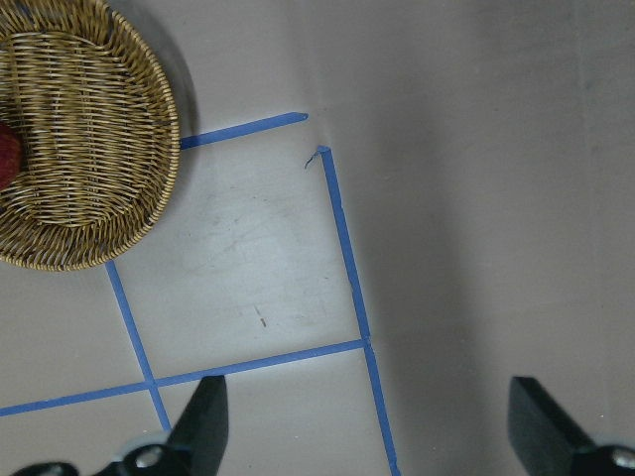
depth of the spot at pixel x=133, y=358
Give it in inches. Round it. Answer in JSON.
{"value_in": 20}
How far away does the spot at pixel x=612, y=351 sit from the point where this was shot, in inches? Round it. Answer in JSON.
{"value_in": 19}
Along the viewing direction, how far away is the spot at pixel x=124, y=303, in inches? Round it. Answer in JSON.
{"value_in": 19}
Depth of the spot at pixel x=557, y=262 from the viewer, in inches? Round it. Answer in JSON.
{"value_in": 18}
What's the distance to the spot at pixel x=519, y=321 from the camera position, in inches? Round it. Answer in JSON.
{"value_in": 19}
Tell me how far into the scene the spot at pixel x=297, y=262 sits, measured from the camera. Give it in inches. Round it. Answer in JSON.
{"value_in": 18}
